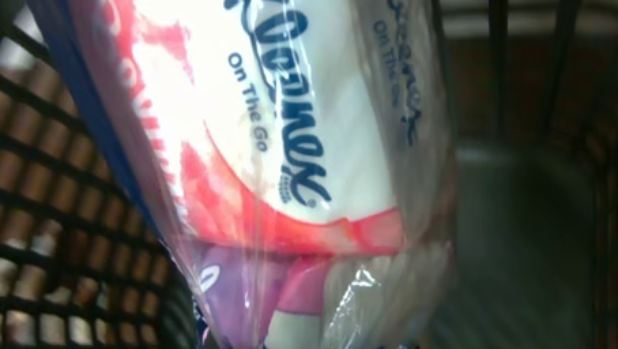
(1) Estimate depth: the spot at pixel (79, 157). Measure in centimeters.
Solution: 34.9
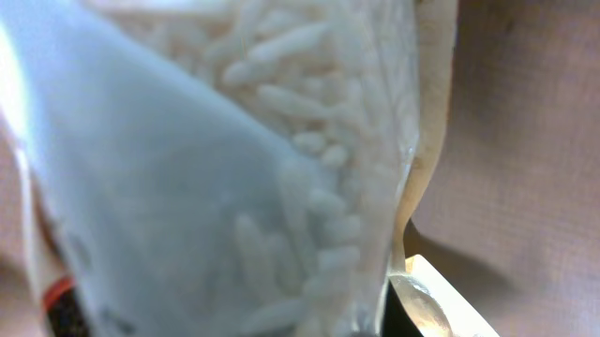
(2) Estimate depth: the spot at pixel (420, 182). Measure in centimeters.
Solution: 9.5
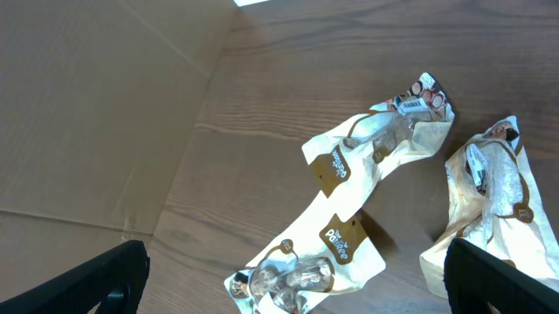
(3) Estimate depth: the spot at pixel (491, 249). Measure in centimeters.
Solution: 30.7
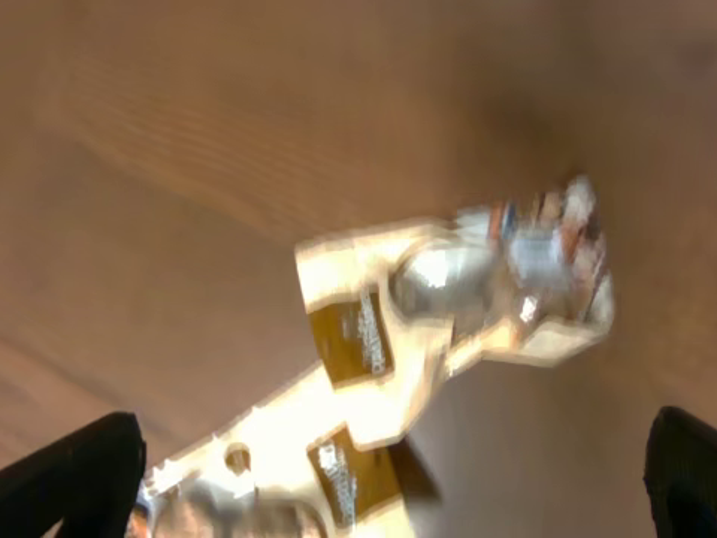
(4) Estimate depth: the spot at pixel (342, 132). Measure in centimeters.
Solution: 40.4
